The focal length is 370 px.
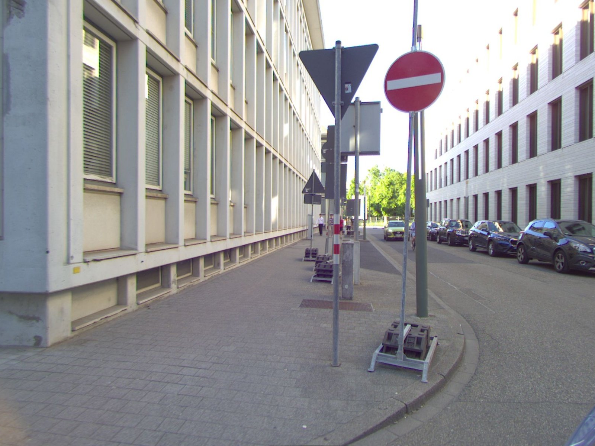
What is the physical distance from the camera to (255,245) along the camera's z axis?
520 inches

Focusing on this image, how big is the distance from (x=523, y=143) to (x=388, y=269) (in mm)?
16880

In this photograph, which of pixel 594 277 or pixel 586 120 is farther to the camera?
pixel 586 120

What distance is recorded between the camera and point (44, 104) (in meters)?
3.84

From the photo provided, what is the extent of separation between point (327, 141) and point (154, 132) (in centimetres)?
456

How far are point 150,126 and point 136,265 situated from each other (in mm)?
2375

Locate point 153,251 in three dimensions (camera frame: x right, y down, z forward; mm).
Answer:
(-2241, 423, 5885)

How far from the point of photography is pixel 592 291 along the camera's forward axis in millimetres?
7389

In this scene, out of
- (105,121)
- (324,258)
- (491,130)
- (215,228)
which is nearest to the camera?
(105,121)

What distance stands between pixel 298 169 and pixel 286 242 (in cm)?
529

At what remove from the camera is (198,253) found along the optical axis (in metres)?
7.55

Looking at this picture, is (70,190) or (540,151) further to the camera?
(540,151)

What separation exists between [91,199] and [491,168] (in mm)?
28576

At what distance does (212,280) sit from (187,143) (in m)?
2.86

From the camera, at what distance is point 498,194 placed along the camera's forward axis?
26404 millimetres

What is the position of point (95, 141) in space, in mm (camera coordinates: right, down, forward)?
(-2700, -1052, 5042)

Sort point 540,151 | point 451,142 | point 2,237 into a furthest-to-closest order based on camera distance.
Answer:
point 451,142
point 540,151
point 2,237

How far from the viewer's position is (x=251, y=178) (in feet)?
39.1

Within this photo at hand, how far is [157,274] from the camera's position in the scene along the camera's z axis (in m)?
6.69

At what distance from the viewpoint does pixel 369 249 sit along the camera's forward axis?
18.9 meters

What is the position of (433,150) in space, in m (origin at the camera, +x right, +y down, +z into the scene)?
(17.81, -9.18, 47.69)

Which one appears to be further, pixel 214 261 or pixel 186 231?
pixel 214 261

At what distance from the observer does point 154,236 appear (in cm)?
639
